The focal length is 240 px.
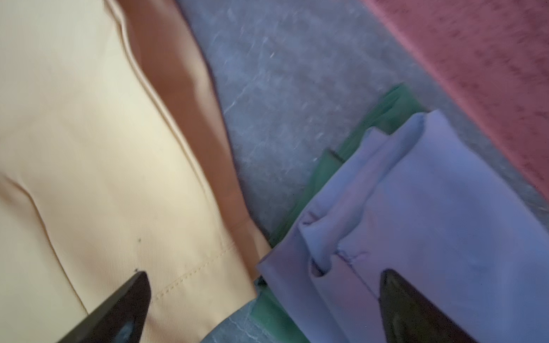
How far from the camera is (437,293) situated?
0.616ft

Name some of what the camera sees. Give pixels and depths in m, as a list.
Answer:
- green skirt (329, 173): 0.213 m
- lavender skirt (440, 220): 0.202 m

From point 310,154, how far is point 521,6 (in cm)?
24.8

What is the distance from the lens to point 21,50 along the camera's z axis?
15.4 centimetres

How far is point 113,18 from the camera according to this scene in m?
0.168

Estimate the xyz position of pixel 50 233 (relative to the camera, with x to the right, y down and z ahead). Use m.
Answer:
(-0.155, 0.040, 0.158)

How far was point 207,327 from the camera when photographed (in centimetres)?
16.9

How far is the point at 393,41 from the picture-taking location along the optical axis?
0.303 meters

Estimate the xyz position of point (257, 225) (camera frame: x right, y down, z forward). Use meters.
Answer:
(-0.015, 0.043, 0.210)

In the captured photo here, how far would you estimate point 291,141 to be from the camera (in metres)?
0.234

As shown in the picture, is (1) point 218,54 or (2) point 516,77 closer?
(1) point 218,54

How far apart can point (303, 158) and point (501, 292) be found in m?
0.177

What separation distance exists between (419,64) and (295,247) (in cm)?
28.5

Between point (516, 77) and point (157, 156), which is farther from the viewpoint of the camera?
point (516, 77)

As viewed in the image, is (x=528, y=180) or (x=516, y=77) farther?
(x=528, y=180)

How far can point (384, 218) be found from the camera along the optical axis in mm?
193

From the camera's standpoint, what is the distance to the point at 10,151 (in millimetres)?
153
